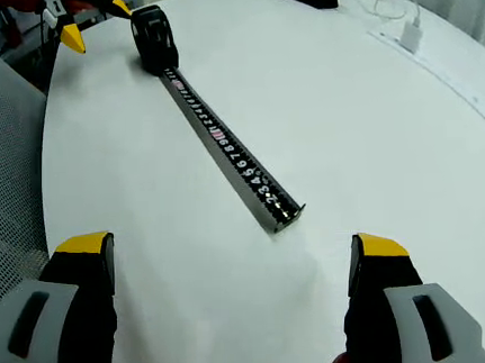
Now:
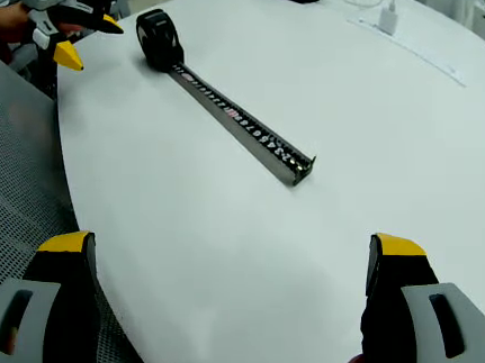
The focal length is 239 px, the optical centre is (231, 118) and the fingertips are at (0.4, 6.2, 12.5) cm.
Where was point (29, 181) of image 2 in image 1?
[11, 181]
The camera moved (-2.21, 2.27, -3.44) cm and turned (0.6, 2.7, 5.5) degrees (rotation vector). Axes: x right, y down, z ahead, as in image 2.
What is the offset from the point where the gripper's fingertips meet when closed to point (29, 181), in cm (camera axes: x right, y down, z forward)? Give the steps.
Same point in image 1: (11, 181)
Lens distortion: too large to triangulate
Depth ≈ 18.9 cm
Right of the camera ≈ -22.5 cm
Down from the camera ≈ 7.1 cm
From the fingertips = (right, down, depth) - fingertips = (-22.5, 7.1, 18.9) - (0.4, 6.2, 12.5) = (-22.9, 0.9, 6.4) cm
Would closing now pinch that exact spot? no
